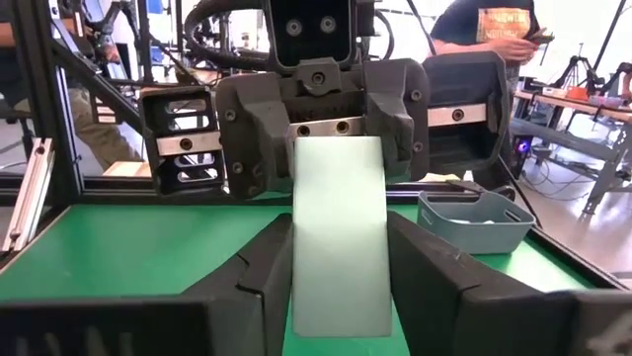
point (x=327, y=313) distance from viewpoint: 9.3 centimeters
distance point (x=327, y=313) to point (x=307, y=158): 4.6 centimeters
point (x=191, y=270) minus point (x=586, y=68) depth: -273.7 centimeters
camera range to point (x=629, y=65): 267.2 centimeters
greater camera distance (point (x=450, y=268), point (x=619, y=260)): point (x=619, y=260)
